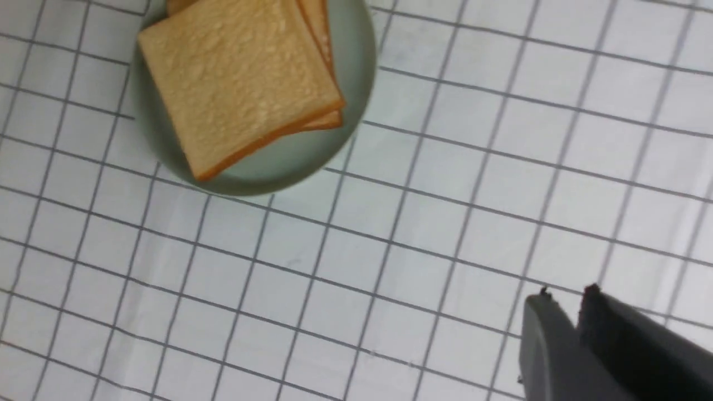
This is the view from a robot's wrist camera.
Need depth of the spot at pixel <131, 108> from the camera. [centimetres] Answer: Approximately 38.2 centimetres
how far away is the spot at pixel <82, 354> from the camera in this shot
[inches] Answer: Approximately 16.2 inches
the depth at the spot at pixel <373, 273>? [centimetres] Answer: Approximately 37.0 centimetres
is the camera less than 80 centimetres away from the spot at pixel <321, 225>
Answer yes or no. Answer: Yes
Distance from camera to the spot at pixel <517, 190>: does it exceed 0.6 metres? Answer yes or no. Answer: No
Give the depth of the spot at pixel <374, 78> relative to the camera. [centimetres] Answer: Approximately 34.7 centimetres
